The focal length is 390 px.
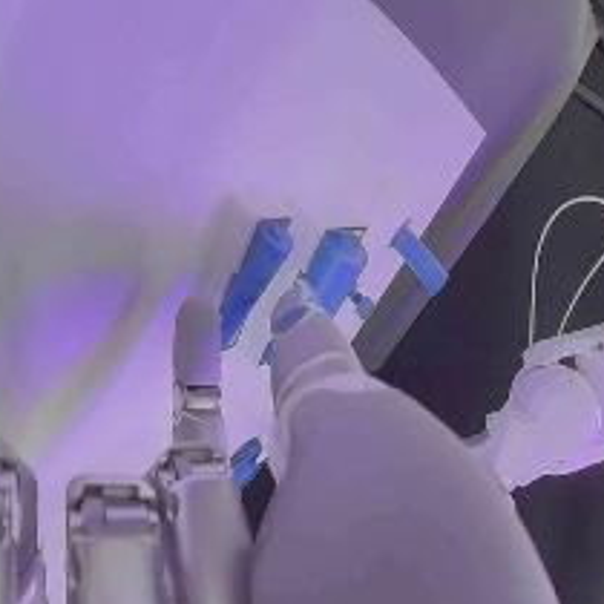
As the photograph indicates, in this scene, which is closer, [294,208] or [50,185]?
[50,185]

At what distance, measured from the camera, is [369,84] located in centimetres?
15.1

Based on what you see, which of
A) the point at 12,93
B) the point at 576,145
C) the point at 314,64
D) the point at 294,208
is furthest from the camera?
the point at 576,145

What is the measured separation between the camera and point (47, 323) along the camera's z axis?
0.306 ft

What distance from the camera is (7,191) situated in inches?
2.62

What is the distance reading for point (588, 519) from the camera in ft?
2.50

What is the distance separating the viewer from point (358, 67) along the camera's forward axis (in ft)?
0.46

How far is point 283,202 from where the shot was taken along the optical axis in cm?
15.5

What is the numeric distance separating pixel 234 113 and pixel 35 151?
0.06m

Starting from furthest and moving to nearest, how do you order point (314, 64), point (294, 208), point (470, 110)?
point (470, 110) → point (294, 208) → point (314, 64)

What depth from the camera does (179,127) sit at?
0.10 m

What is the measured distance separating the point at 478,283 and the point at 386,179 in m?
0.60

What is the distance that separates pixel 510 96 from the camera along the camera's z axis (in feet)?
1.05

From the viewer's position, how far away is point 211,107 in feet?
0.33

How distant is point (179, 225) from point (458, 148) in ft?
0.81

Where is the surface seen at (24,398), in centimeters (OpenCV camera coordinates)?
(-8.4, 1.9, 9.8)

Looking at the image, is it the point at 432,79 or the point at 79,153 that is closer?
the point at 79,153

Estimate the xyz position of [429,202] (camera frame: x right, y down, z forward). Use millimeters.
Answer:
(103, -68, 315)

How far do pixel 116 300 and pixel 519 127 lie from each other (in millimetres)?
474

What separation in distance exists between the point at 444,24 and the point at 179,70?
137 millimetres

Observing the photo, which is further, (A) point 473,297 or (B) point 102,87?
(A) point 473,297

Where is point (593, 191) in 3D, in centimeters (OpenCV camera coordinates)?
(51.9, -19.0, 60.9)

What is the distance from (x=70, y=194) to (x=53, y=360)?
0.05 m
